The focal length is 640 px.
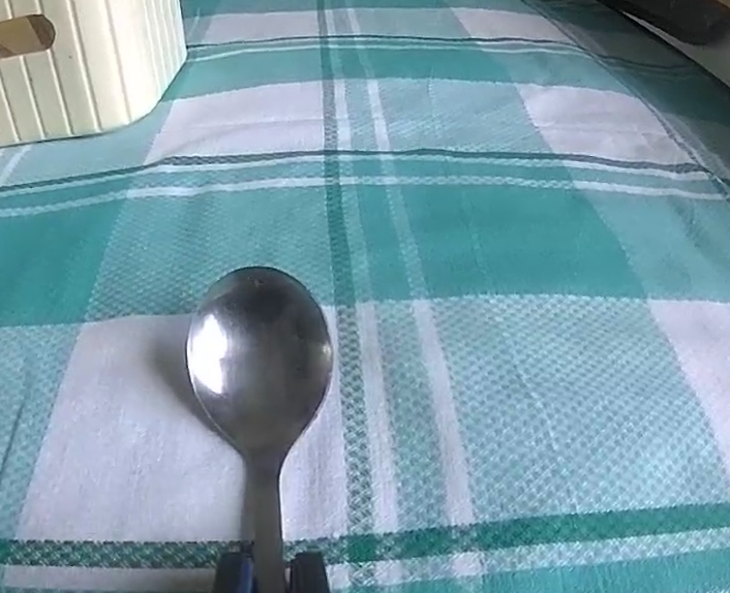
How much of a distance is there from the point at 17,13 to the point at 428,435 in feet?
0.826

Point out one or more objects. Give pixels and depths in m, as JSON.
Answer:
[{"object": "spoon", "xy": [263, 361], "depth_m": 0.150}, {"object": "tablecloth", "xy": [485, 206], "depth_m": 0.232}]

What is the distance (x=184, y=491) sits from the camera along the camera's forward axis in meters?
0.135

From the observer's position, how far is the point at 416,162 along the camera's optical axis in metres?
0.256

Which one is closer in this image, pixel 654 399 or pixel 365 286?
pixel 654 399

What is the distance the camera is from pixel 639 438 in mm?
151

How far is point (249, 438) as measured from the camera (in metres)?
0.144

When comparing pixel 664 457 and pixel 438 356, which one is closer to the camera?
pixel 664 457

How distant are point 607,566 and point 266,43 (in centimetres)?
35.8

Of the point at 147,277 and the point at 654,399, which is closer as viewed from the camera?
the point at 654,399

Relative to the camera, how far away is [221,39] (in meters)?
0.395

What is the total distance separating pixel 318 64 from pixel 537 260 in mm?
202

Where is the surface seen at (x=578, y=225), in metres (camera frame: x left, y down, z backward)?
(-0.079, -0.028, -0.225)

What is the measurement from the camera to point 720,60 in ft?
1.157

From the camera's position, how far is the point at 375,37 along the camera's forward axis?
39.1cm

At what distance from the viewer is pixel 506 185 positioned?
24.5cm

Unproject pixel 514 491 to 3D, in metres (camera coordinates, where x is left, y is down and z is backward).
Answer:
(-0.035, 0.043, -0.138)

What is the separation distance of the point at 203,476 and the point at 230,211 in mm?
114
